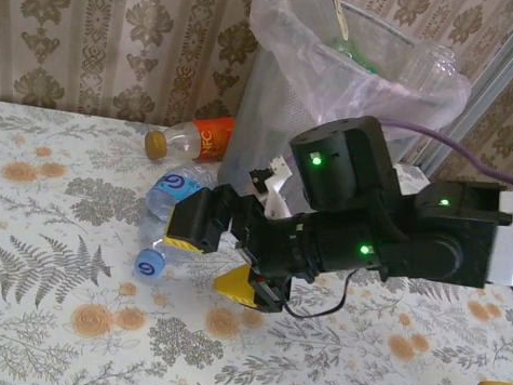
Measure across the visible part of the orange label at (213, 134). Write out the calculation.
Real size ≈ 6.1 cm
Edge pixels: (213, 119), (213, 158)
Size in the image = 158 - 119 = 39 px
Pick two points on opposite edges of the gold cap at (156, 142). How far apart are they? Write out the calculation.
Real size ≈ 4.1 cm
Edge pixels: (156, 131), (156, 159)
Size in the image = 159 - 131 = 28 px
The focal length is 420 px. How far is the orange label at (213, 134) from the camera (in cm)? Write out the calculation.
Depth = focal length * real size / size in the image = 420 * 6.1 / 39 = 65.7 cm
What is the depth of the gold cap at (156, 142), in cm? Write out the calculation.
Depth = focal length * real size / size in the image = 420 * 4.1 / 28 = 61.5 cm
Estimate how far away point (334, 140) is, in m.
0.314
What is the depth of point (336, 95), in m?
0.449
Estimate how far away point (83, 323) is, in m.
0.439
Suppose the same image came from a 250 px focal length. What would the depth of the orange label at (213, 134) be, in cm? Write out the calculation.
Depth = focal length * real size / size in the image = 250 * 6.1 / 39 = 39.1 cm
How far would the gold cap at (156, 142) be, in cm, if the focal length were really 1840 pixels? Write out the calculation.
Depth = focal length * real size / size in the image = 1840 * 4.1 / 28 = 269.4 cm
